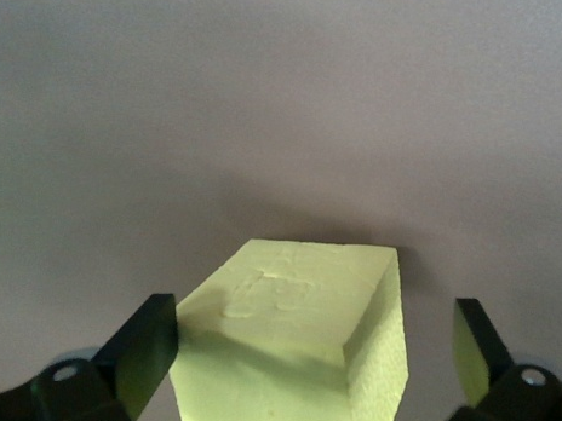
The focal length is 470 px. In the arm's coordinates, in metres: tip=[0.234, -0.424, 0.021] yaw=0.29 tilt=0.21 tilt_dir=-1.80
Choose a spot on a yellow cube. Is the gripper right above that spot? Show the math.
Yellow cube: at (300, 333)
Spot straight below the gripper: (317, 321)
Offset right in the picture ≈ 0.000 m
Offset up in the picture ≈ 0.015 m (measured in the arm's xy plane; from this camera angle, the point appears below the landing spot)
Picture right, in the arm's axes = (cos(yaw), sin(yaw)) = (cos(0.29), sin(0.29)) = (0.958, 0.286)
Picture up, in the arm's axes = (-sin(yaw), cos(yaw)) = (-0.286, 0.958)
Move = offset right * picture right + offset up * picture up = 0.000 * (0.958, 0.286) + 0.015 * (-0.286, 0.958) = (-0.004, 0.014) m
New position = tip + move = (0.234, -0.424) + (-0.004, 0.014) = (0.230, -0.410) m
Length of the move = sqrt((-0.004)^2 + 0.014^2) = 0.015 m
Lined up (within 0.02 m)? 0.015 < 0.02, so yes
